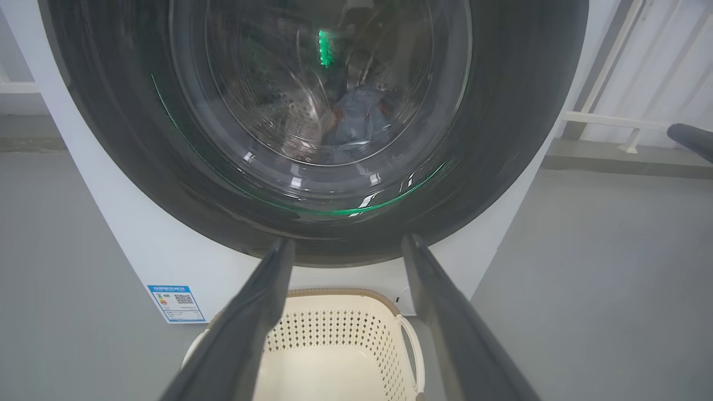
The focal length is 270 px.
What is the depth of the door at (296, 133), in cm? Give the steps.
True size ≈ 43.4 cm
Edge pixels: (93, 133), (548, 133)
Size in the image = 548 - 93 = 455 px
Depth = focal length * true size / size in the image = 270 * 43.4 / 455 = 25.8 cm
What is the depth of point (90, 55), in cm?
20.5
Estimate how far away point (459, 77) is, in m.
0.278
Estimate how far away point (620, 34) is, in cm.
102.2
